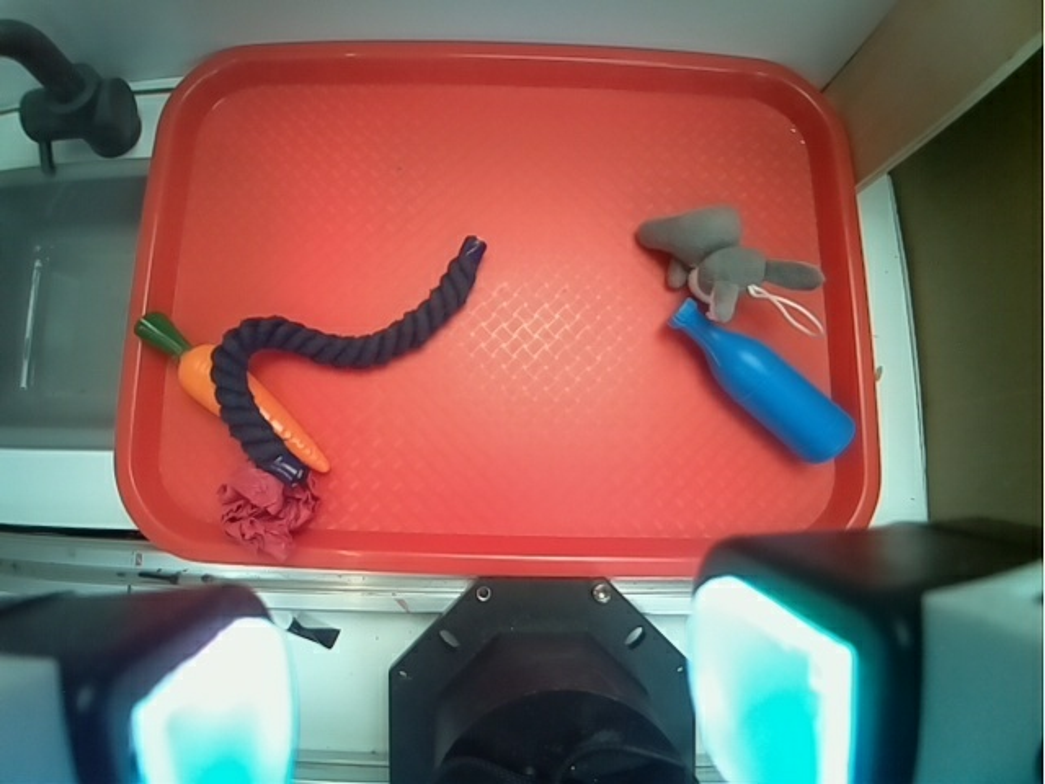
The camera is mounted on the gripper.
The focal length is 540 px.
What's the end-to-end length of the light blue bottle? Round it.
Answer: That's around 0.11 m.
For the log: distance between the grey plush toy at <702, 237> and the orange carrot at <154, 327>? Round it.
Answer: Approximately 0.29 m.
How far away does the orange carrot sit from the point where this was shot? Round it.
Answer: I'd say 0.28 m.
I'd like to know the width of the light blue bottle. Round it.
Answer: 0.03 m wide.
